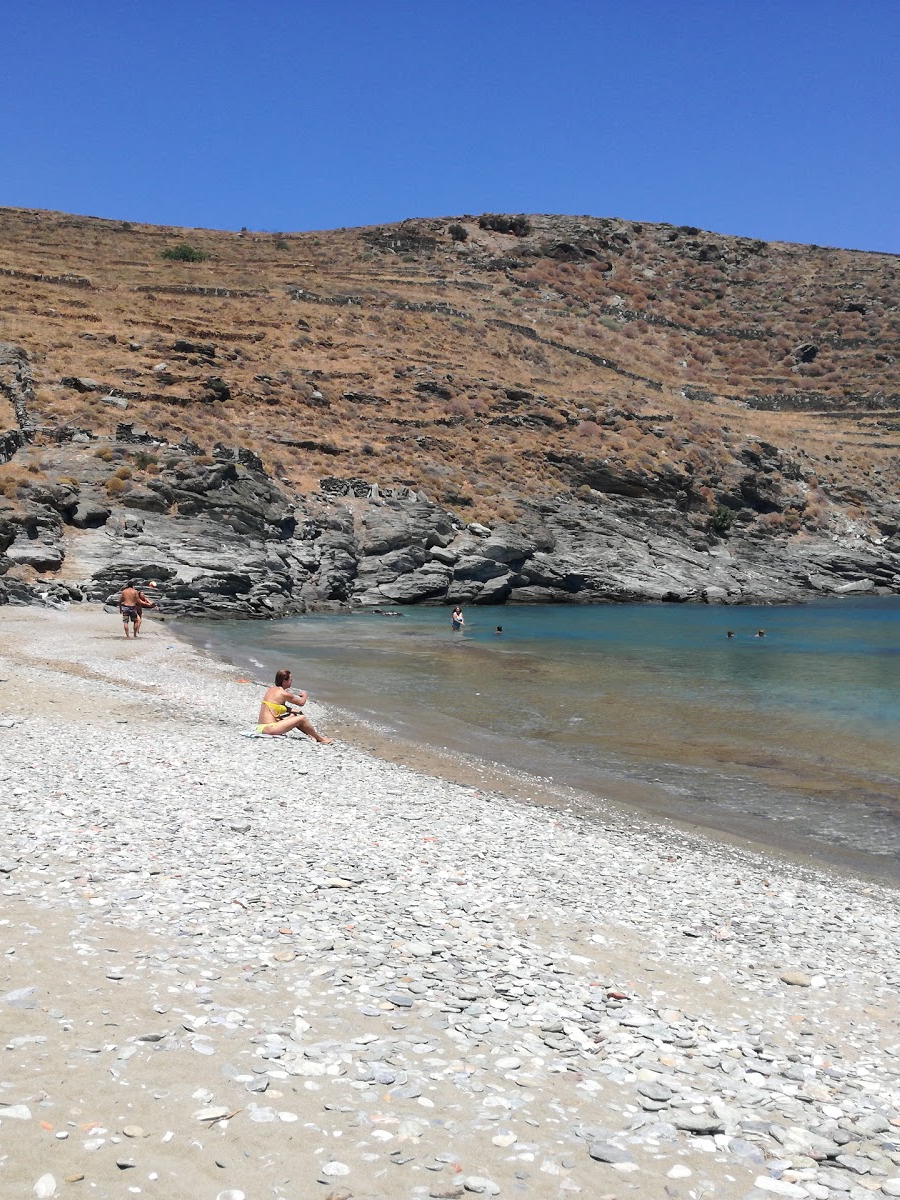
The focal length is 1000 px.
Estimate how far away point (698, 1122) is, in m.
5.508
